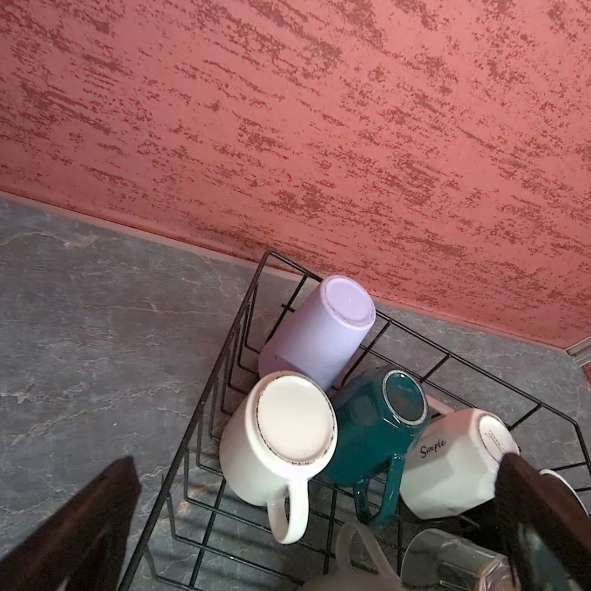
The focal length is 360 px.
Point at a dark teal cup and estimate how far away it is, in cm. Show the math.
Position in the image: (382, 404)
Endpoints: (351, 487), (395, 367)
Span in pixels = √((395 − 351)² + (487 − 367)²) = 128 px
True span ≈ 11.9 cm
Depth = focal length × true span / span in pixels = 360 × 11.9 / 128 = 33.5 cm
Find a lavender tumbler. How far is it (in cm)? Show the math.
Position in the image: (318, 336)
Endpoints: (288, 315), (350, 359)
Span in pixels = √((350 − 288)² + (359 − 315)²) = 76 px
True span ≈ 7.2 cm
Depth = focal length × true span / span in pixels = 360 × 7.2 / 76 = 34.1 cm
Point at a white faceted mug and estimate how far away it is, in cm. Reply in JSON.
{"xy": [278, 440], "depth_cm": 28.1}
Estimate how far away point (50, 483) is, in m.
0.29
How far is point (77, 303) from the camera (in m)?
0.38
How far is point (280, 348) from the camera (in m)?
0.37
